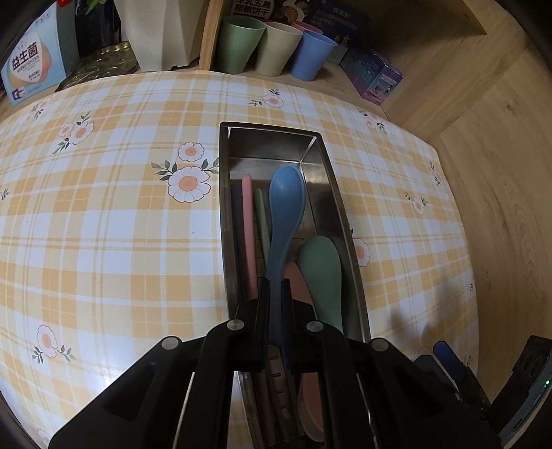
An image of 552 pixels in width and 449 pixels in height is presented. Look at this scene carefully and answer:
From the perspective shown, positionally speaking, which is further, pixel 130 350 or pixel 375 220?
pixel 375 220

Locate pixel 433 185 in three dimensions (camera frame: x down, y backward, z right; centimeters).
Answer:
(-8.8, -32.9, 31.7)

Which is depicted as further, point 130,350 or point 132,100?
point 132,100

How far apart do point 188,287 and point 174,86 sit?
0.848 ft

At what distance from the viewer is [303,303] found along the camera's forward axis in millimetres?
99

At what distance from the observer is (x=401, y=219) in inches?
9.81

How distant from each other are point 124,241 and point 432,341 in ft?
1.200

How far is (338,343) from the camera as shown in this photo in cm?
6.8

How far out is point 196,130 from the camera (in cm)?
20.0

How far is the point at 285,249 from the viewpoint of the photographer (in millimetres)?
157

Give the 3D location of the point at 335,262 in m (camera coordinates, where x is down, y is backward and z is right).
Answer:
(0.025, -0.155, 0.046)

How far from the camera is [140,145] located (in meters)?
0.173

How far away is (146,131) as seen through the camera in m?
0.181

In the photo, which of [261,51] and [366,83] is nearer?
[261,51]

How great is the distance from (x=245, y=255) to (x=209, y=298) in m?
0.043

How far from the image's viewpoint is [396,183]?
0.276 metres

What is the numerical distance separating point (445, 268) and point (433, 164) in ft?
0.839
